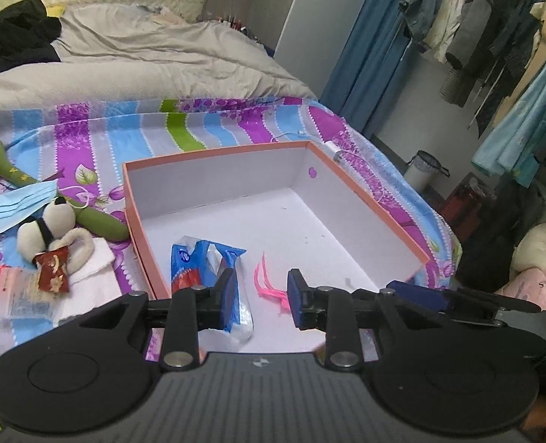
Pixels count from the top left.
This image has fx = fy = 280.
Seen from the camera, the white cloth at [94, 260] lies at a depth of 32 centimetres.
The distance between the camera and the blue tissue pack at [203, 275] comes out to 35 centimetres.
The panda plush at [52, 226] lies at roughly 30 centimetres from the camera.
The open orange box at [372, 207] lies at roughly 44 centimetres from the camera.
